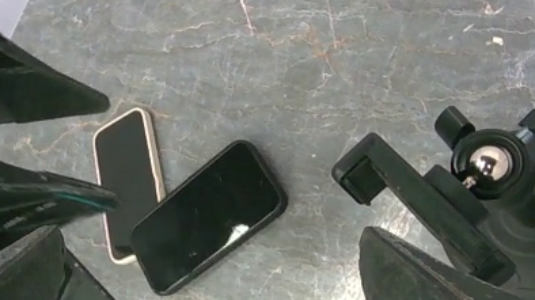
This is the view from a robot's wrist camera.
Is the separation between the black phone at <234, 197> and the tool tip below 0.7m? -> yes
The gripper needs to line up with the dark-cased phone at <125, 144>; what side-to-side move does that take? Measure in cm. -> left 9.1cm
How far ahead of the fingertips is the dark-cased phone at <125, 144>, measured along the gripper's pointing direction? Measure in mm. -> about 293mm
